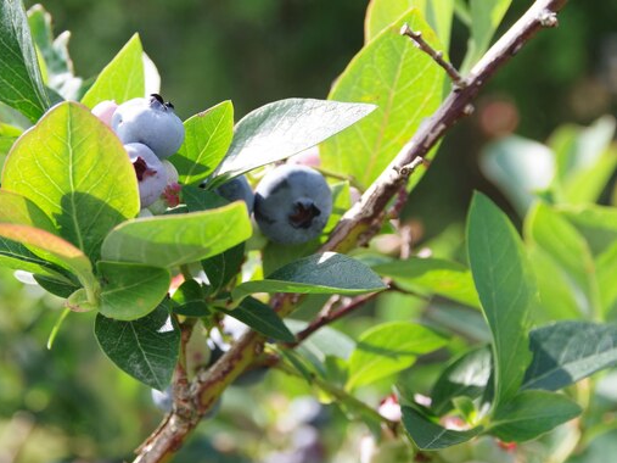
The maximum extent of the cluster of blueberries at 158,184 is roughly 4.6 cm.
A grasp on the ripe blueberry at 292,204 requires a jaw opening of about 1.5 cm.
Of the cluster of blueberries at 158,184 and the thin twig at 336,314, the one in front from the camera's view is the cluster of blueberries.
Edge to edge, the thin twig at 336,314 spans 0.2 cm.
